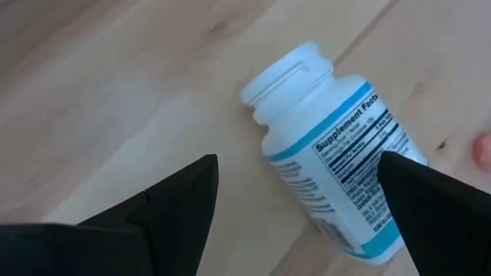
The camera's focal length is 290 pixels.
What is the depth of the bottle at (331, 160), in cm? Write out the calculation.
Actual size ≈ 4.7 cm
Edges: (292, 190), (392, 116)
Size in the image = √((392 − 292)² + (190 − 116)²) = 124 px
Depth = focal length × actual size / size in the image = 290 × 4.7 / 124 = 11.0 cm
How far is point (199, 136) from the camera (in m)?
0.130
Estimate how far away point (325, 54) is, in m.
0.148
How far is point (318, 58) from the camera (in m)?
0.111
